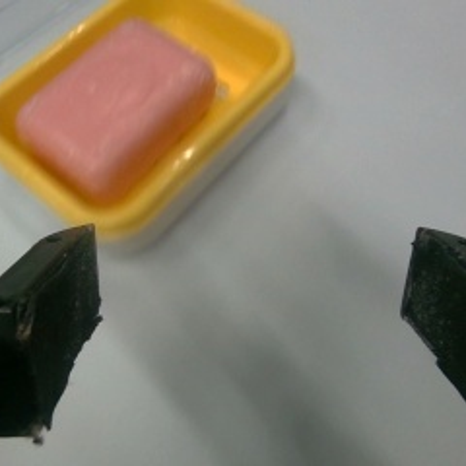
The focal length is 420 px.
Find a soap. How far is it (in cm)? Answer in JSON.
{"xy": [113, 107], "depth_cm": 17.0}
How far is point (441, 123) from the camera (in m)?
0.215
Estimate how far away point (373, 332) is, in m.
0.174
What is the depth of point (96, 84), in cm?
17.5
